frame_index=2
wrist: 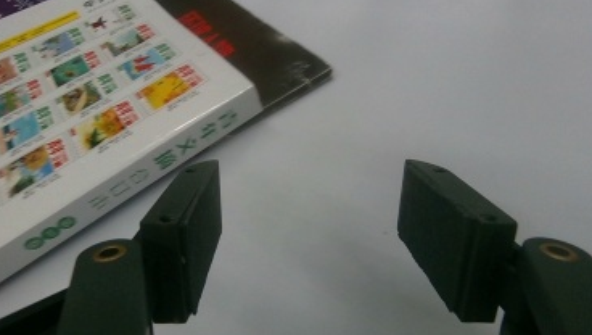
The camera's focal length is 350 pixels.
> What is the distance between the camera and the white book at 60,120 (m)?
0.17 metres.
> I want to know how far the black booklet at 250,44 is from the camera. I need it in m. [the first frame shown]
0.22 metres.
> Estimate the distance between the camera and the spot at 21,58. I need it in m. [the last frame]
0.21 metres.
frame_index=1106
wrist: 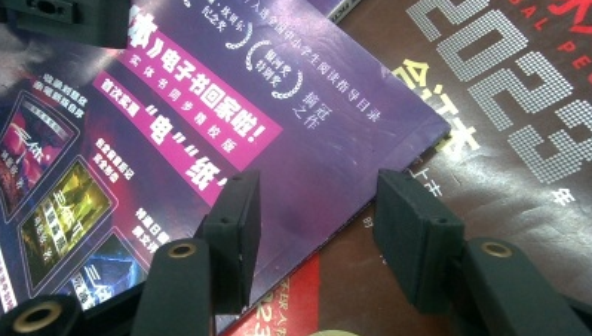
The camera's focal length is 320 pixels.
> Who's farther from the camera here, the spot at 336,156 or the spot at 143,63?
The spot at 143,63.
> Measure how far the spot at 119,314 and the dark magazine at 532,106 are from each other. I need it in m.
0.12 metres.
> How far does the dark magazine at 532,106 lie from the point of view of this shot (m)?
0.10 metres.
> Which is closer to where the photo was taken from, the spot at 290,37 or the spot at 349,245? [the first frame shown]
The spot at 349,245.
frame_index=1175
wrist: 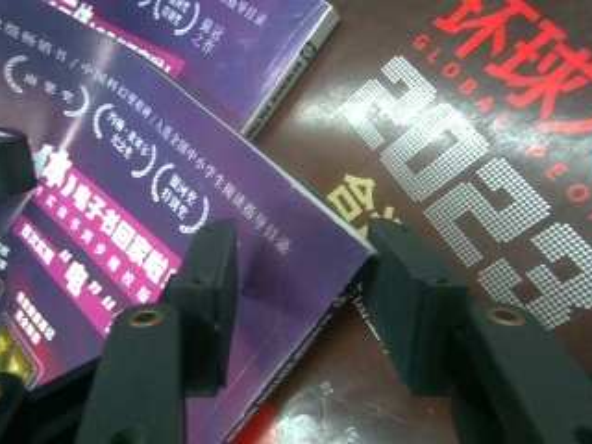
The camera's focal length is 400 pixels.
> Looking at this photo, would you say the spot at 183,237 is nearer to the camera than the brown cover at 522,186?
No.
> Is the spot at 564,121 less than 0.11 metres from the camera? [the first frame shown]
No.
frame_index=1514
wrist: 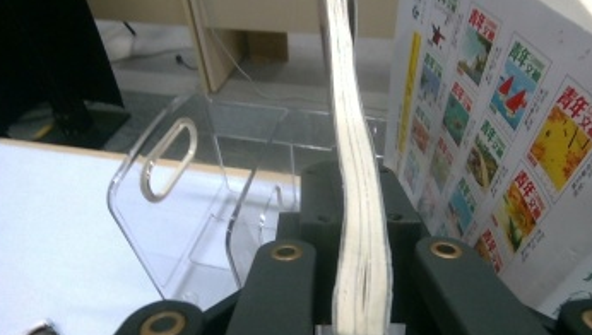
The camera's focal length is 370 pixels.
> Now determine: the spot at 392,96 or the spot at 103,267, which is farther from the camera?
The spot at 103,267.
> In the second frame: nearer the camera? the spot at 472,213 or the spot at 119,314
The spot at 119,314.
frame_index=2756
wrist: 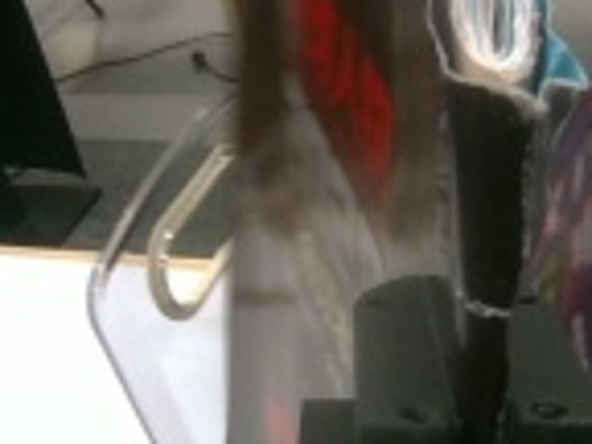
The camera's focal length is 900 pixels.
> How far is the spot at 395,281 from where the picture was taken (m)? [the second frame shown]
0.10 metres.
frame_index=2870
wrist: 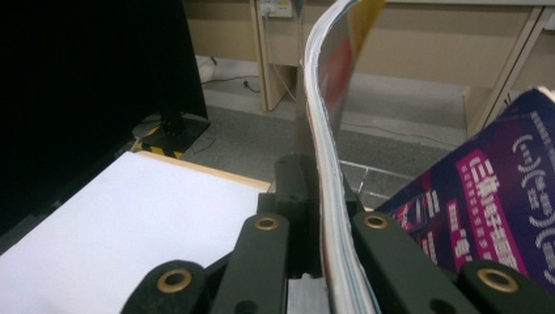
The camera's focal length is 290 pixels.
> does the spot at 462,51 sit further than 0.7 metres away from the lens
Yes.
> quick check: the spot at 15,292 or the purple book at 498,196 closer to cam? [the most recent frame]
The purple book at 498,196.
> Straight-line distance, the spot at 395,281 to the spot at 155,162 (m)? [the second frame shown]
0.10 metres.
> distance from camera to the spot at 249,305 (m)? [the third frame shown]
0.12 metres.
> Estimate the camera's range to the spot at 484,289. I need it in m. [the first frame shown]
0.07 metres.
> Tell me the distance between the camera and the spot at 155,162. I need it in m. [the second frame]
0.13 metres.
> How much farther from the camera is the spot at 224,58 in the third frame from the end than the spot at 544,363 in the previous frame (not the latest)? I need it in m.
1.72 metres.
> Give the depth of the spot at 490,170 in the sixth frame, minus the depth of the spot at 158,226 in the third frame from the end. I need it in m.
-0.09 metres.
